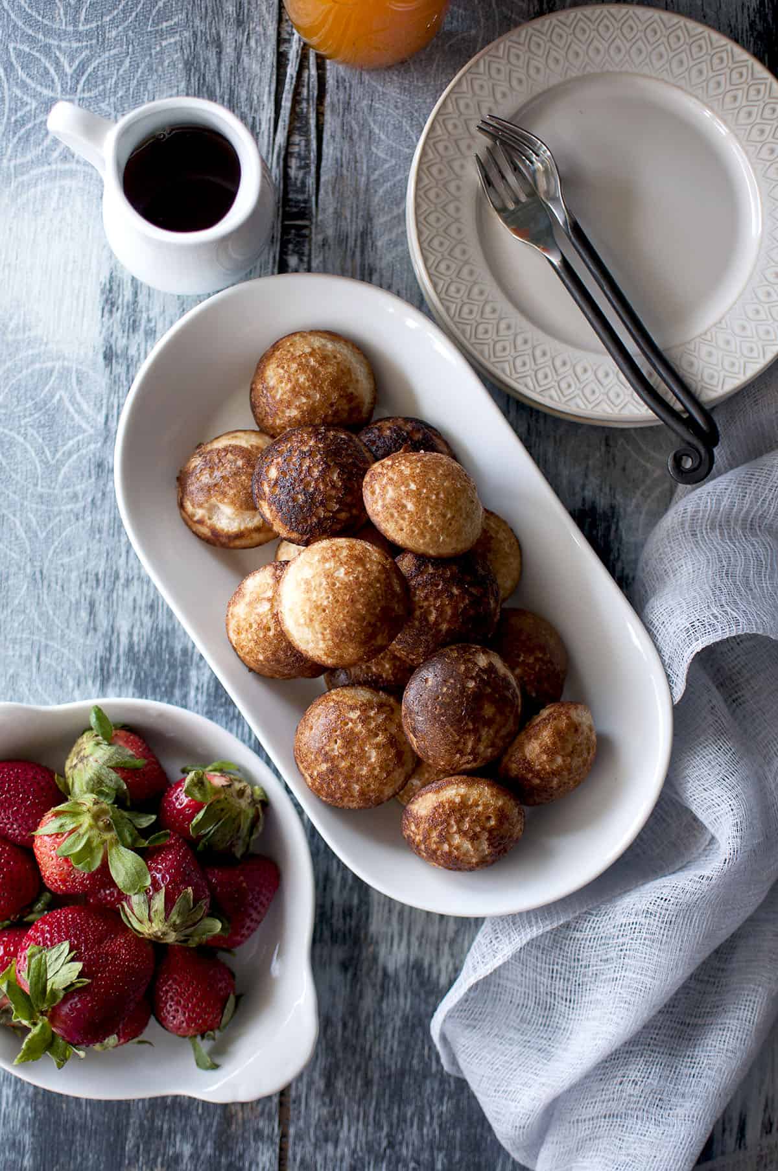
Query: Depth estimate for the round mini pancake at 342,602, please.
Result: 0.552 m
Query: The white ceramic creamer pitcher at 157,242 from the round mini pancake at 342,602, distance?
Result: 0.163 m
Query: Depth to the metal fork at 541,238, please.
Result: 0.617 m
